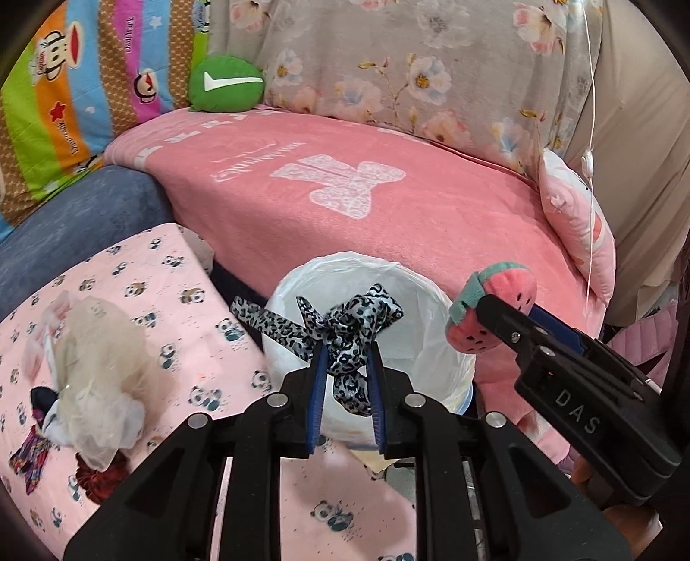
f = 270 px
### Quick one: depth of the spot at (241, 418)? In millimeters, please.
66 mm

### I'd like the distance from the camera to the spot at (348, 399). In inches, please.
4.6 in

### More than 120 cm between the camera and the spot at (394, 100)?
No

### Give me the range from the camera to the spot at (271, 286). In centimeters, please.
52.3 cm

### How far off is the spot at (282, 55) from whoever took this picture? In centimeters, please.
77.6 cm

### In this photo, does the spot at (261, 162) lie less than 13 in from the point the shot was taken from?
No

